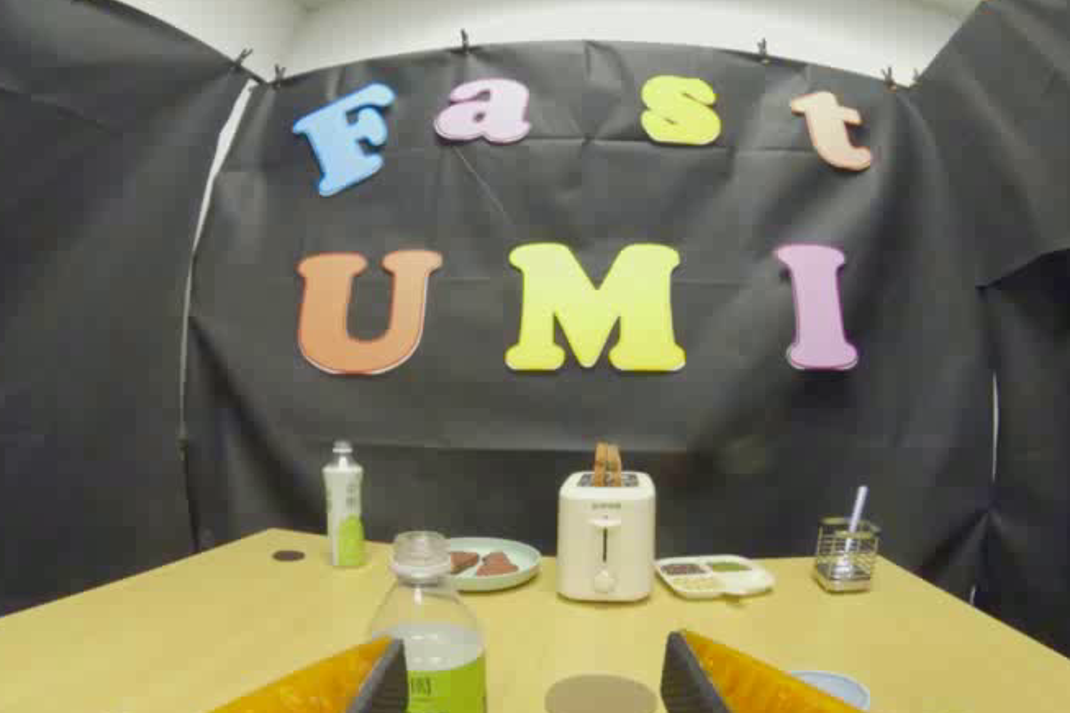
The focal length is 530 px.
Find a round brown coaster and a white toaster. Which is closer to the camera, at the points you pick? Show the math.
Round brown coaster: pixel (600, 703), depth ≈ 37.6 cm
White toaster: pixel (605, 535), depth ≈ 63.3 cm
Depths: 37.6 < 63.3
Answer: round brown coaster
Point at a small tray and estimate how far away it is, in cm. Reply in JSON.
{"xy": [713, 577], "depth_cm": 67.7}
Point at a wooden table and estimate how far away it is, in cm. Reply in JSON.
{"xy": [136, 643], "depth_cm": 36.1}
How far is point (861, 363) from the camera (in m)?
0.912
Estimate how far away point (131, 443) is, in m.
0.792
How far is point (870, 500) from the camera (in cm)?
89.9
